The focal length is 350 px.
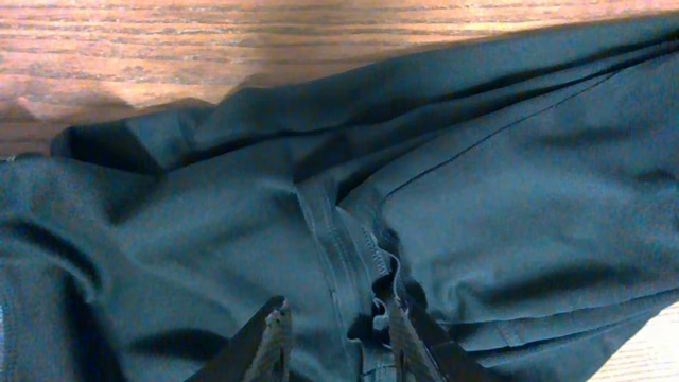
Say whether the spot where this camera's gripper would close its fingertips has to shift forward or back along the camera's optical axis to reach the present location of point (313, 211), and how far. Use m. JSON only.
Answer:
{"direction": "forward", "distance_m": 0.082}

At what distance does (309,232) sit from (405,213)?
0.052 m

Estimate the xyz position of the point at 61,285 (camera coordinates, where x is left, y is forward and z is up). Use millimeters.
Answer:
(143, 173, -48)

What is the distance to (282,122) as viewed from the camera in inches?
7.00

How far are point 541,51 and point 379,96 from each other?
94mm

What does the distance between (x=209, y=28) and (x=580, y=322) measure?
0.855 ft

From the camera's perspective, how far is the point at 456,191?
0.183 m

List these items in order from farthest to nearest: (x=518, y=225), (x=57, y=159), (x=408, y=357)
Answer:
(x=518, y=225), (x=57, y=159), (x=408, y=357)

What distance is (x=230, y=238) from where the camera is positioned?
7.02 inches

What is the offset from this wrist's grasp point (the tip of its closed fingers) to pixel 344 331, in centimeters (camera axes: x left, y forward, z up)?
(-0.2, 9.2, -4.3)

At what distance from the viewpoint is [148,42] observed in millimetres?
168

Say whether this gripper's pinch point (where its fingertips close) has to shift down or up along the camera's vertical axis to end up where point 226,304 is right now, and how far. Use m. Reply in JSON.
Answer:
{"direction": "down", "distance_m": 0.027}

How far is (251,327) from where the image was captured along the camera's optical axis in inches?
2.86

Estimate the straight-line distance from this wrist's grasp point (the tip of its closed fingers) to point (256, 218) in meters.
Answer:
0.096

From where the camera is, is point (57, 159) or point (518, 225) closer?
point (57, 159)

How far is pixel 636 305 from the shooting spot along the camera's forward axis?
202 mm

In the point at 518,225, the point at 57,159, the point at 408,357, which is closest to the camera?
the point at 408,357

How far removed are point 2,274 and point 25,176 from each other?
0.167ft

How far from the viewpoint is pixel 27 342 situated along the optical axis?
17.3cm

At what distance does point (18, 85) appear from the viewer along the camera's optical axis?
0.165m

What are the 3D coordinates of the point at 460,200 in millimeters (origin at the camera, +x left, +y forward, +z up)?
(-64, 185, -4)

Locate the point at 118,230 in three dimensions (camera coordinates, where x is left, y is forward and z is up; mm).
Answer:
(110, 167, -19)

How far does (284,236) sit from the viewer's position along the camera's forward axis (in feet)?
0.594

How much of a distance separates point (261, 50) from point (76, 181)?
110mm

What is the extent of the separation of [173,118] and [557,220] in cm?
21.6

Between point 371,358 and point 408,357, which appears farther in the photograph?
point 371,358
